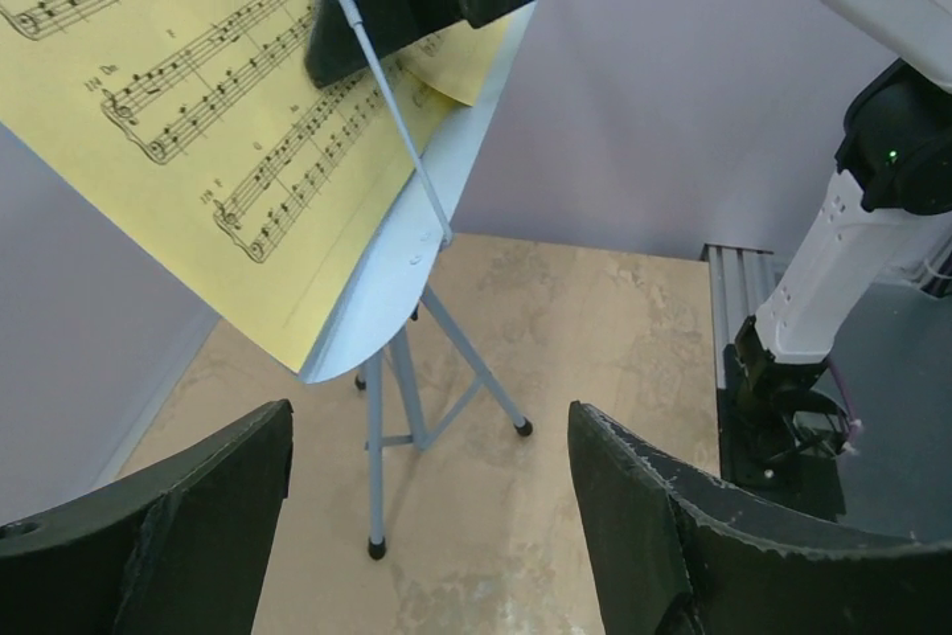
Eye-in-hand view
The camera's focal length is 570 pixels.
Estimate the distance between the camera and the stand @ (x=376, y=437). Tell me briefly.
That's 516 mm.
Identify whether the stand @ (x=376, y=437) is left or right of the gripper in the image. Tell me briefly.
My answer: left.
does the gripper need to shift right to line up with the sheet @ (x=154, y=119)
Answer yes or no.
no
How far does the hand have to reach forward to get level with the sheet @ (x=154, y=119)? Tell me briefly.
Close to 82 mm.
